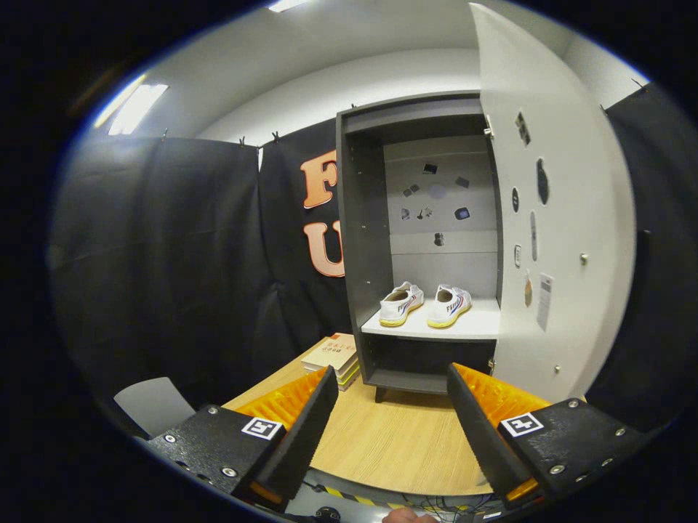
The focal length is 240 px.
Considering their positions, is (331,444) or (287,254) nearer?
(331,444)

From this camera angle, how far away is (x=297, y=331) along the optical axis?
4.029 feet

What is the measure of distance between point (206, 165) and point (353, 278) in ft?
3.524

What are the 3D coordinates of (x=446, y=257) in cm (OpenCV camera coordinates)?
(29.8, -1.6, 69.2)

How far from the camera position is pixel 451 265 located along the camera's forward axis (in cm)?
68.7

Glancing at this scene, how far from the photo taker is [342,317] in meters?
1.107

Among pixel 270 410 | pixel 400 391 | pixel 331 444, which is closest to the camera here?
pixel 270 410

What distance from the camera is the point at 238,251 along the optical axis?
1.130 meters

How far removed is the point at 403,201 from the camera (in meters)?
0.740

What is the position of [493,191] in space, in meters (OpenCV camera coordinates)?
(0.420, -0.250, 0.590)

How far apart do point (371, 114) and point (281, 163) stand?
32.77 inches

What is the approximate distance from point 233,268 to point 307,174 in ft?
2.094

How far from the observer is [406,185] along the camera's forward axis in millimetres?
727

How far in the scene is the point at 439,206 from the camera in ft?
2.243

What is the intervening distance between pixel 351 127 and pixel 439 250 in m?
0.488

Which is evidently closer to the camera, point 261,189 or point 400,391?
point 400,391

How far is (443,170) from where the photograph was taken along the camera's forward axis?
0.656 meters
